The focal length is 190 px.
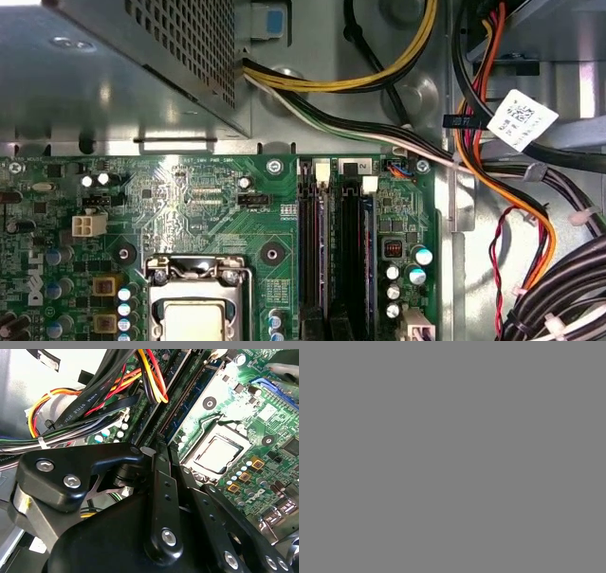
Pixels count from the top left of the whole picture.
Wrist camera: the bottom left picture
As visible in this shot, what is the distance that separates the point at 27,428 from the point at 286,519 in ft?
1.04

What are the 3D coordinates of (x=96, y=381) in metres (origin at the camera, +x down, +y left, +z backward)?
(-0.040, 0.026, -0.093)

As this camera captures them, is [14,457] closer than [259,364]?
Yes

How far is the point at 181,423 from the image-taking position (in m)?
0.16

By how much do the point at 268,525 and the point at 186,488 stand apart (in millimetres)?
200

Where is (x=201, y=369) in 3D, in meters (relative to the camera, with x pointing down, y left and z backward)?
(-0.069, -0.040, -0.141)

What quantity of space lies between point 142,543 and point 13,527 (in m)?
0.16

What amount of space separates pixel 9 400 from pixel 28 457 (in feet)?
0.49

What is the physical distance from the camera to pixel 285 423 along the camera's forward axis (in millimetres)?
171

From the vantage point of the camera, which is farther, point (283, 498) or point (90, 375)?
point (283, 498)

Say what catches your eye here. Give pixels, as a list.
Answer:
- cables (93, 400)

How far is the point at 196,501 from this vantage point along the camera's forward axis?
0.09 m

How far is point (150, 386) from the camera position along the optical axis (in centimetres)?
9.2

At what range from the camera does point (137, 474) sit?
111 mm

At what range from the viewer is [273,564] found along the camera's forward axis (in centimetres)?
7.8

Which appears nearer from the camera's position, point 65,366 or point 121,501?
point 121,501

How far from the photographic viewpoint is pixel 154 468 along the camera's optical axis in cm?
11.0

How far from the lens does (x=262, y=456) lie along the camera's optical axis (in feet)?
0.63
